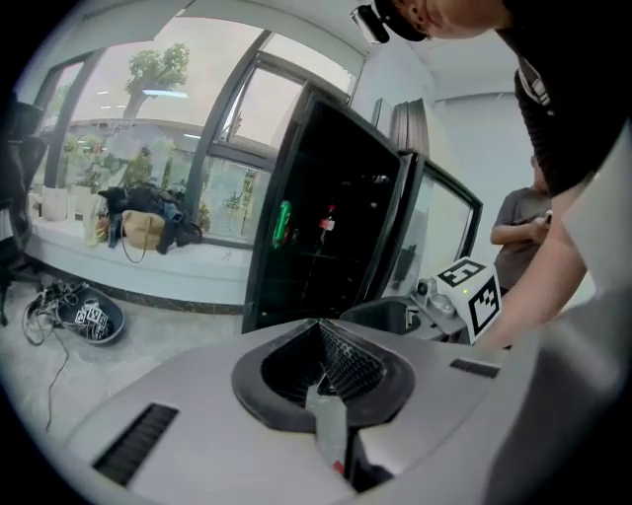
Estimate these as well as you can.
1. Which has the larger distance to the camera, point 200,229 or point 438,200?
point 200,229
2. What distance separates point 311,125 from the black fridge at pixel 326,237?
14.9 inches
3. distance from camera to the black fridge at pixel 326,237?
22.8 inches
4. Relative to the camera, is point 274,206 nearer than point 325,239?
yep
5. Which has the larger depth value, point 214,202 or point 209,267?
point 214,202
6. Could you tell me how far apart point 438,200 and point 325,239 really are?
17.5 inches
7. From this vantage point, how far off is point 311,125?
12.5 inches
